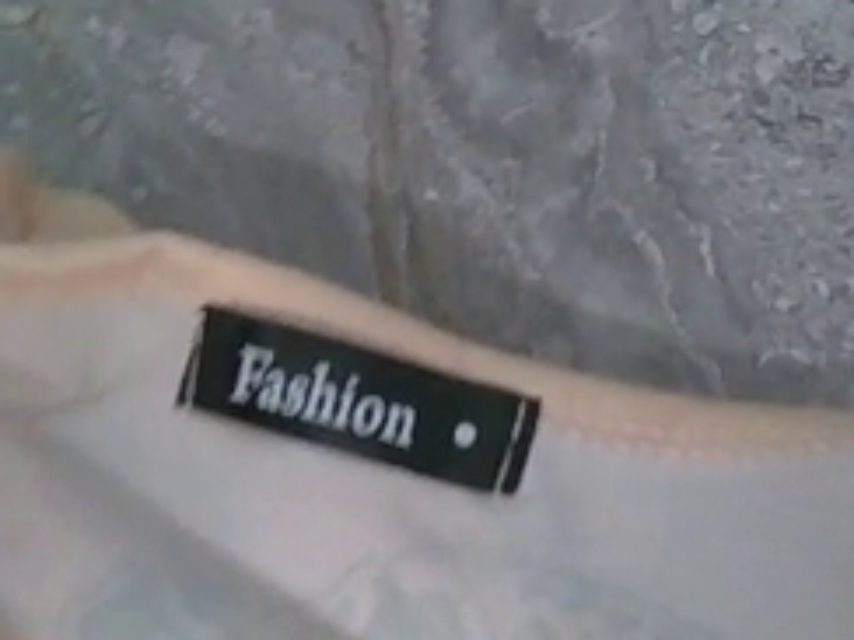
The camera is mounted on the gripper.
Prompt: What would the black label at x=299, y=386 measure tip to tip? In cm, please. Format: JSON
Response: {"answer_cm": 4.9}

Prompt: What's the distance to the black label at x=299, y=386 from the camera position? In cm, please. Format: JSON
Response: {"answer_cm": 18.7}

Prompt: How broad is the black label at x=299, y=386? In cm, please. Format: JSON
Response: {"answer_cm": 1.4}

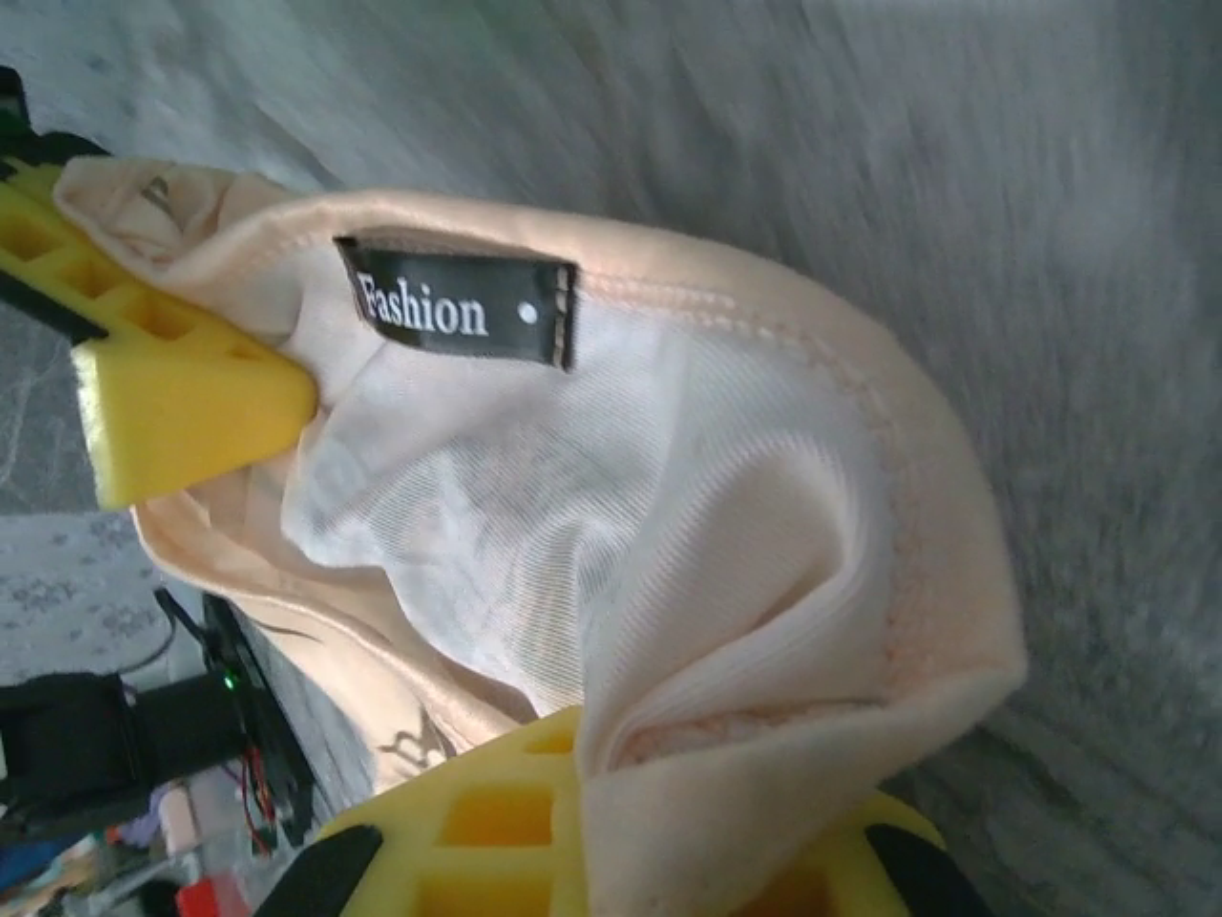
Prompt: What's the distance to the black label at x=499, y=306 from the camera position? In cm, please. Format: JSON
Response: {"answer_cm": 11.0}

